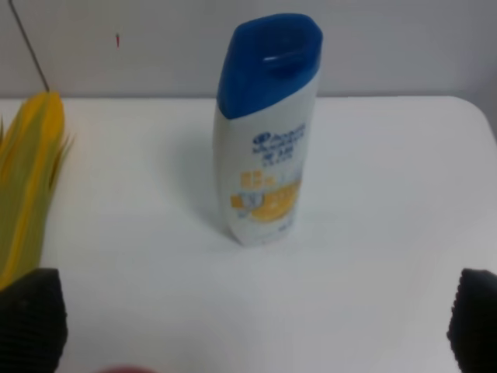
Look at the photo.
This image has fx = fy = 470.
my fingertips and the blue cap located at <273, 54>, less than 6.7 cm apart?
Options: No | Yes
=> No
